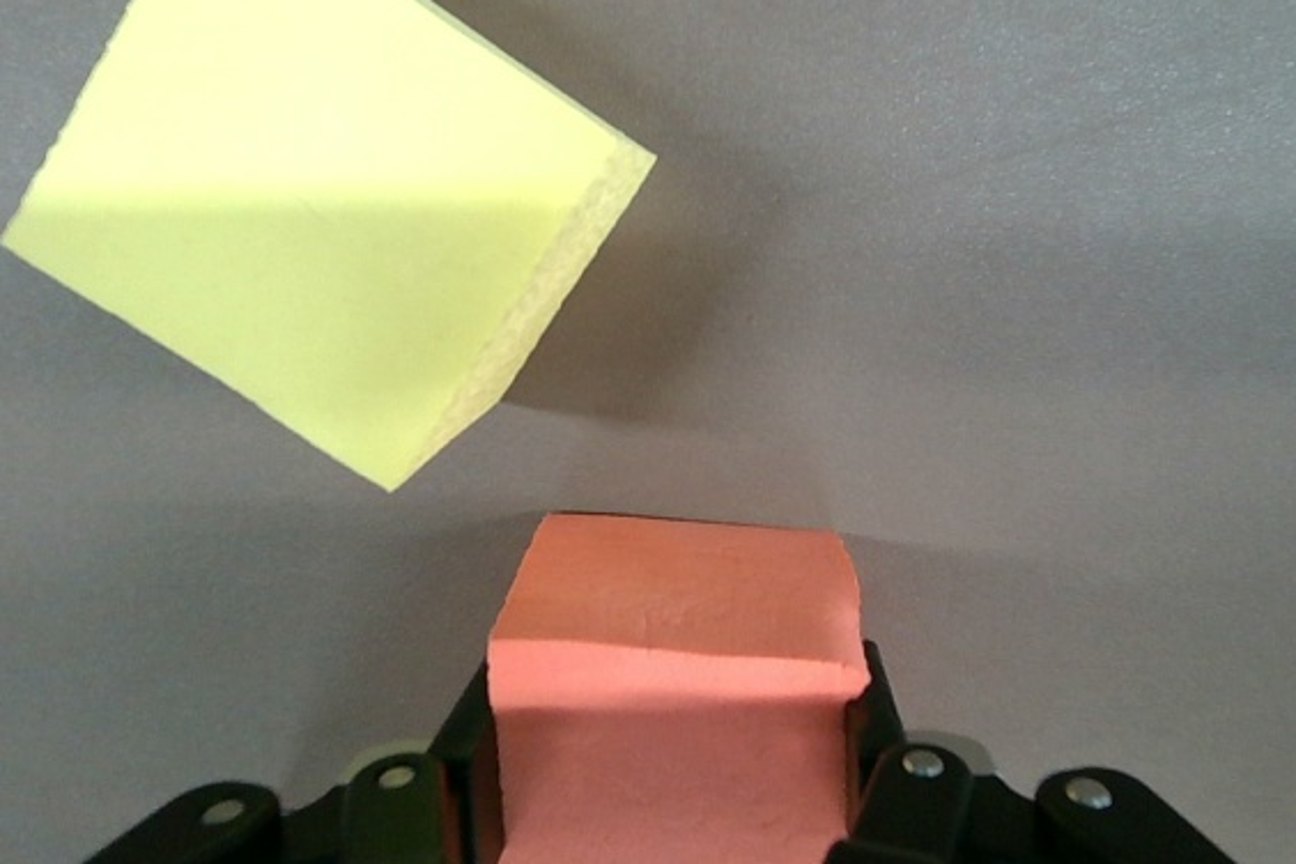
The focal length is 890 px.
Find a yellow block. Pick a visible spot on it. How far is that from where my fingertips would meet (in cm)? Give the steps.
Where the fingertips would meet: at (682, 683), depth ≈ 16.4 cm
Yellow block: at (299, 178), depth ≈ 11.6 cm
Ahead = object depth - fingertip depth = 11.6 - 16.4 = -4.8 cm
Right of the fingertips ≈ -4.7 cm
Down from the fingertips ≈ -8.4 cm
Straight-line distance = √(ahead² + right² + down²) = √((-4.8)² + (-4.7)² + (-8.4)²) = 10.8 cm
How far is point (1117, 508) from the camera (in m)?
0.19
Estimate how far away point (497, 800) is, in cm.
13.2
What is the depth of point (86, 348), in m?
0.18
